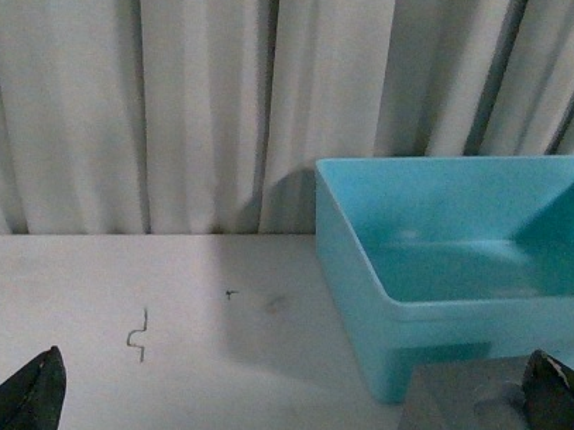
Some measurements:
[INFO] sensor-to-surface at 10,254 distance (millimeters): 554
[INFO] closer to viewer the surface at 377,206 vs the surface at 437,420: surface at 437,420
[INFO] distance between the surface at 10,254 and the surface at 437,420 (millimeters): 444
[INFO] the surface at 282,65 to the surface at 153,106 straight line (millimeters): 124
[INFO] dist the surface at 329,308 to the surface at 333,236 (millimeters): 69
